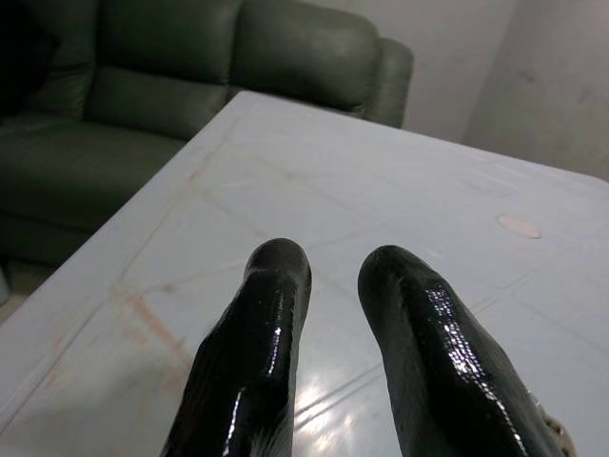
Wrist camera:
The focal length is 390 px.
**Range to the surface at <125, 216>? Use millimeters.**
271 mm

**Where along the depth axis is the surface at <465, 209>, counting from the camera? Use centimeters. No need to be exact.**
45 cm

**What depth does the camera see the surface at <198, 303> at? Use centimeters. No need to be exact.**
21 cm

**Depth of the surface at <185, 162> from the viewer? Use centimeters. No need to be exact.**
38 cm

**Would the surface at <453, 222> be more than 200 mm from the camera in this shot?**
yes

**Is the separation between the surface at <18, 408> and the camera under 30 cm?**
yes

